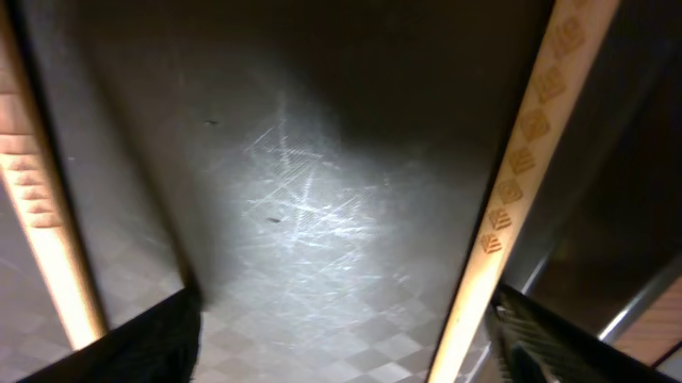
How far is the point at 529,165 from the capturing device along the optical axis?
0.228ft

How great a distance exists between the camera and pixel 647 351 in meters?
0.112

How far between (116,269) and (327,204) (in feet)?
0.193

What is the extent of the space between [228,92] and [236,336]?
0.251 ft

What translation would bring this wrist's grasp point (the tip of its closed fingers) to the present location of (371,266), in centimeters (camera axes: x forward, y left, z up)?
(-0.7, -0.9, 1.5)

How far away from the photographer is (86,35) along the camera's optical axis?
56 mm

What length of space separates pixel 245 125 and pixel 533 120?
5.4 centimetres

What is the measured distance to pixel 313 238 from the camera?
82 mm

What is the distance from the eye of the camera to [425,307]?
0.097 metres

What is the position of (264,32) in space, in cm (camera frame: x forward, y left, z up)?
(5.6, 1.2, 2.6)

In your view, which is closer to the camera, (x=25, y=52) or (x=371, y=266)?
(x=25, y=52)

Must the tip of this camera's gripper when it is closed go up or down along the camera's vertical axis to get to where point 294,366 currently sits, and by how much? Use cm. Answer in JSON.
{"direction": "down", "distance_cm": 2.5}

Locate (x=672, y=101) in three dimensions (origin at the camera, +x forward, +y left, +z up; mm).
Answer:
(63, -62, 16)

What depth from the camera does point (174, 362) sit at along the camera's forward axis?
86 millimetres

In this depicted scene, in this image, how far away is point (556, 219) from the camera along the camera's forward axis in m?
0.079

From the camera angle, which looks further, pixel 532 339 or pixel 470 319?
pixel 470 319

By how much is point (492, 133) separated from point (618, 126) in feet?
0.079

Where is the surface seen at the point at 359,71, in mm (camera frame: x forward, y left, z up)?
(60, -4, 20)

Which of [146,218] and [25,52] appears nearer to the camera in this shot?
[25,52]

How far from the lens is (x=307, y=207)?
0.077m

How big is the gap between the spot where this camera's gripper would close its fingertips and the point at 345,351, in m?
0.024

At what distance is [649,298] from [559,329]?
0.048 meters

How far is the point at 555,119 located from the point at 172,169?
0.075 metres

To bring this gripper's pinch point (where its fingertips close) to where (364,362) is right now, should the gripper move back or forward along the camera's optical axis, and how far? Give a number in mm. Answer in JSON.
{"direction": "forward", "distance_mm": 20}

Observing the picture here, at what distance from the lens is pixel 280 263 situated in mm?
87
